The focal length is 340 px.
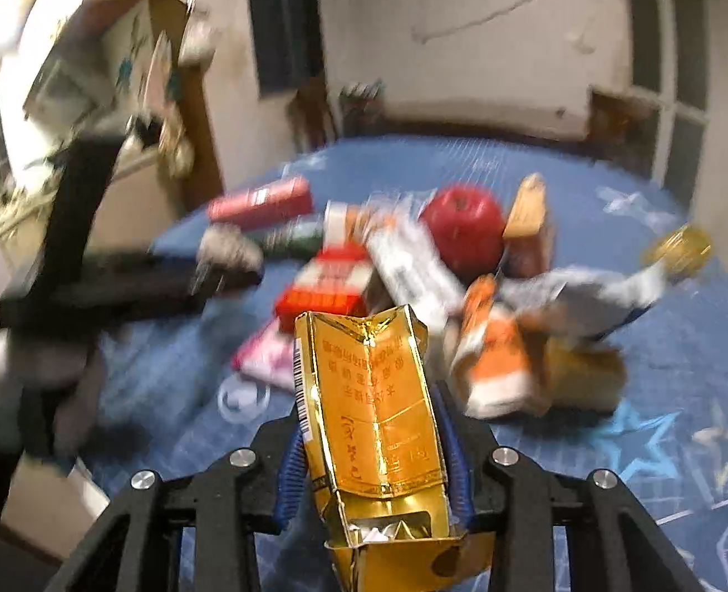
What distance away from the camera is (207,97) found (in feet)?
3.93

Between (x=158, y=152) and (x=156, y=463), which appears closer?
(x=156, y=463)

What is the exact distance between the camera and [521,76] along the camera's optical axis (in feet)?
5.23

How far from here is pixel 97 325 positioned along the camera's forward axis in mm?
125

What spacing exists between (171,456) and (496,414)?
18.0cm

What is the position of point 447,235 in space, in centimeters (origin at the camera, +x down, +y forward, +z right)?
(-4.4, 24.1, 6.0)

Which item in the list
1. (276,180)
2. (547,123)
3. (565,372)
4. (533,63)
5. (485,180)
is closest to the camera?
(565,372)

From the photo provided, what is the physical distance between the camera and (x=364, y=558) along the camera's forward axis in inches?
2.60

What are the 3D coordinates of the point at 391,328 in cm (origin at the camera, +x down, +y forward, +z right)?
(1.1, 11.9, 1.0)

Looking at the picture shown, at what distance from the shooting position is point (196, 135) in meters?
1.27

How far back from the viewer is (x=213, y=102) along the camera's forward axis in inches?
48.72

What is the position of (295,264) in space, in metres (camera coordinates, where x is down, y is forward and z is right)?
(-0.029, 0.309, -0.062)

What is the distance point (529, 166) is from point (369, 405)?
558 mm

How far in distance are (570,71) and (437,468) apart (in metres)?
2.25

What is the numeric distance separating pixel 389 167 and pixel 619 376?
1.589 feet

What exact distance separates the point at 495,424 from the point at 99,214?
1601 millimetres

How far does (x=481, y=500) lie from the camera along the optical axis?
0.06 metres

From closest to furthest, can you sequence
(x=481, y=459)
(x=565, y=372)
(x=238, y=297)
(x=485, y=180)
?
(x=481, y=459) → (x=565, y=372) → (x=238, y=297) → (x=485, y=180)

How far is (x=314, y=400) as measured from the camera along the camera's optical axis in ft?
0.32

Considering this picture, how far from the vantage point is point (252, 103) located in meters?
1.46

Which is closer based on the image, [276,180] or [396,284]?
[396,284]

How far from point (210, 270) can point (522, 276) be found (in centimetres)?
21.4

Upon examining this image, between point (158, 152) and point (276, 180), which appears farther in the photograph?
point (158, 152)
